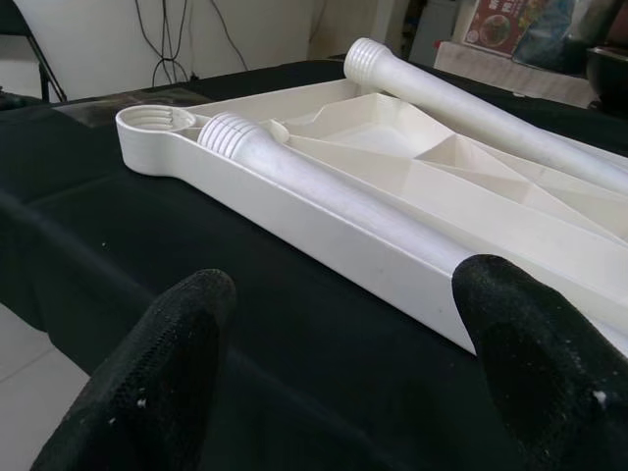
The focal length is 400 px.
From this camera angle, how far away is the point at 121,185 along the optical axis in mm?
275

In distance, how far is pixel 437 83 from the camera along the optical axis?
16.38 inches

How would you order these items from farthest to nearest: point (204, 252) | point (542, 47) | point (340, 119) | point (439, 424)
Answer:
1. point (542, 47)
2. point (340, 119)
3. point (204, 252)
4. point (439, 424)

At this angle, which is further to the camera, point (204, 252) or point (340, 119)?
point (340, 119)

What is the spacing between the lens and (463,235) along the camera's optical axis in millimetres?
229

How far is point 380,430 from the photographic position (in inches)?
6.24

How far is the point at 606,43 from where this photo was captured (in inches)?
43.30

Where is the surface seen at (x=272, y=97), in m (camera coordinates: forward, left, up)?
(0.382, 0.038, 0.130)

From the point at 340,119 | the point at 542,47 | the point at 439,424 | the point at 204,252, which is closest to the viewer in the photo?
the point at 439,424

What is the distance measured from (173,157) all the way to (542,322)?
0.849ft

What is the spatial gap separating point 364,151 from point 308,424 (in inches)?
7.89

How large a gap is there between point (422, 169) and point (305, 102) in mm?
178

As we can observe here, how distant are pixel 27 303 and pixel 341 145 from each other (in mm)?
249

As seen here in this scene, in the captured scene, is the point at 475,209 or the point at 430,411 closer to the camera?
the point at 430,411

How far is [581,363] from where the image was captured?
0.201 ft

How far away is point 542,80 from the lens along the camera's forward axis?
114.0 cm

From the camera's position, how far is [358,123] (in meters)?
0.432

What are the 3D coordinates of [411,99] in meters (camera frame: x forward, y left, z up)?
(0.425, -0.104, 0.142)

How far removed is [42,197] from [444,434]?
0.261 m

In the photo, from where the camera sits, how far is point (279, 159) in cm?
24.6

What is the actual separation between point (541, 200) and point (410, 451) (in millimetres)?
218

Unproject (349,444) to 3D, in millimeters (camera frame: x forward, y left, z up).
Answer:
(156, -14, -81)

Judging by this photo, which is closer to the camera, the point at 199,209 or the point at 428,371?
the point at 428,371
